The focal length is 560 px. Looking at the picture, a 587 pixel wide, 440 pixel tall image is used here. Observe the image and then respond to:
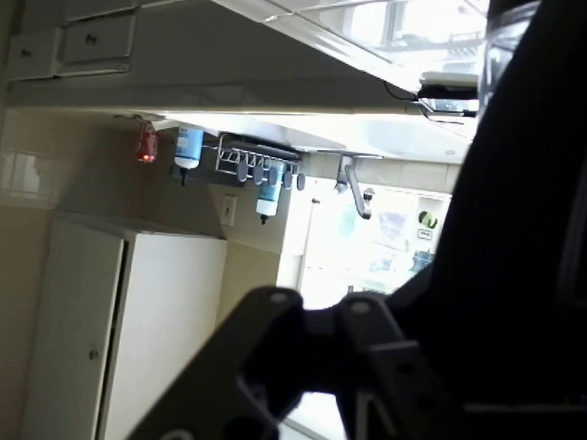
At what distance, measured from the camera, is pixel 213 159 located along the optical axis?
200.7cm

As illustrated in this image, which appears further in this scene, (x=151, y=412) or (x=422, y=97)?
(x=422, y=97)

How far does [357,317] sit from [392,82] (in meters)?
0.59

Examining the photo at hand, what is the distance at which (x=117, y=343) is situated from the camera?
233.1 centimetres

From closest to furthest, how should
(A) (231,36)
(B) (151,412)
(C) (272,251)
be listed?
(B) (151,412)
(A) (231,36)
(C) (272,251)

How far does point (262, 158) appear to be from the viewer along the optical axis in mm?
2046

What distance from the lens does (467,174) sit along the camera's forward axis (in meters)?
0.13

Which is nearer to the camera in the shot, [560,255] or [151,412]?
[151,412]

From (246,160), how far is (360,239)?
0.53 meters

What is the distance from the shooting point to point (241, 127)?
173.2cm

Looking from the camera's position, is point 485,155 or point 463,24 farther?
point 463,24

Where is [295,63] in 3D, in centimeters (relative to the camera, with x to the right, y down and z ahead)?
(0.5, -35.2, 126.1)

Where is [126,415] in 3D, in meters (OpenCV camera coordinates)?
(-0.693, 0.820, 2.415)

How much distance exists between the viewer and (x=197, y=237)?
8.136ft

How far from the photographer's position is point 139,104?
1784mm

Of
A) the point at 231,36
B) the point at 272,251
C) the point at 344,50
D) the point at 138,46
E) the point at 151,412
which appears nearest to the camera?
the point at 151,412

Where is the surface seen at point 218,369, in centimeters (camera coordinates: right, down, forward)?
(-1.4, 2.7, 10.4)

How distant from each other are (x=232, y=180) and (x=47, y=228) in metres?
1.19

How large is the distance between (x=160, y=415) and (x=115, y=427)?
254.6 cm

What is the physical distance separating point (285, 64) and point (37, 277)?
2145 mm

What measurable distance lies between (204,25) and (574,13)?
60.27 inches

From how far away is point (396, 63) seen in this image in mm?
589

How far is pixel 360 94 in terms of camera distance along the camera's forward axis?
112.1 centimetres
